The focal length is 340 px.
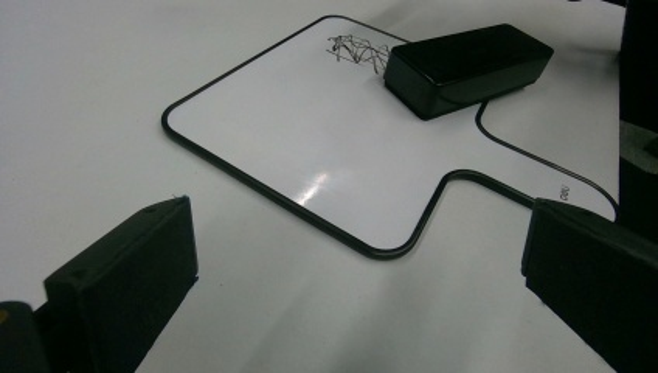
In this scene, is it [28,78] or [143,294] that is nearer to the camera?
[143,294]

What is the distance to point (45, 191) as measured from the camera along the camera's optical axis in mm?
163

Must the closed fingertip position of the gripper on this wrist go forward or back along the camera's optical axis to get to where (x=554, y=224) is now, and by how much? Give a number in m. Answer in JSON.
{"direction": "back", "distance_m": 0.042}

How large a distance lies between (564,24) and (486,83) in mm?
232

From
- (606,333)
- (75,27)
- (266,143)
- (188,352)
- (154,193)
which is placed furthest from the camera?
(75,27)

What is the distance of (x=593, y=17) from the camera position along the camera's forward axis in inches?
15.34

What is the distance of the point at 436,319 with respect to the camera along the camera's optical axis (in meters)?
0.14

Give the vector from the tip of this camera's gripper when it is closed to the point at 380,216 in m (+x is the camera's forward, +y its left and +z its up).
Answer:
(0.058, -0.017, -0.008)

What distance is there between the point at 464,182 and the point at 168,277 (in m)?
0.17

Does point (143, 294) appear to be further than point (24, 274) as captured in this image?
No

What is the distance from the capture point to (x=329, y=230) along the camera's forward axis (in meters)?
0.16

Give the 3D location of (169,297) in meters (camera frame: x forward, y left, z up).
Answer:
(0.077, 0.037, -0.026)

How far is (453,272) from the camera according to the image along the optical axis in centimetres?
15.9

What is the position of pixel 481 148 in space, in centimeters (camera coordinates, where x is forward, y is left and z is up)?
(21.4, -9.7, 2.4)

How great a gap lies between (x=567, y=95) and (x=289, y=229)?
10.09 inches

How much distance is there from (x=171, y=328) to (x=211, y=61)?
191 mm

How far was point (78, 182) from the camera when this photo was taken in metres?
0.17

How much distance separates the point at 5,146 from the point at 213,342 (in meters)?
0.16

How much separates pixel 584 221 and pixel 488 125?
0.598 feet

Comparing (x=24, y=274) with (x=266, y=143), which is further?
(x=266, y=143)

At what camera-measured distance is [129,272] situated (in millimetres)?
65

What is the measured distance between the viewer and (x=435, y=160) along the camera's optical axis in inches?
7.95

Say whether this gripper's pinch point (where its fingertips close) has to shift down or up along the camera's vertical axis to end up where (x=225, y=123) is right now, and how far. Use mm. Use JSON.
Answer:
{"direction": "up", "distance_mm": 46}

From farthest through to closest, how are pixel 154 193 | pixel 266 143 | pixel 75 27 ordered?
pixel 75 27
pixel 266 143
pixel 154 193

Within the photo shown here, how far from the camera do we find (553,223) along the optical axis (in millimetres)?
72

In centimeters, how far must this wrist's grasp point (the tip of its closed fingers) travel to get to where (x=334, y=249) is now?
5.1

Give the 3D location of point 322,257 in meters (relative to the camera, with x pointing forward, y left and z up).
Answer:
(0.156, 0.003, -0.032)
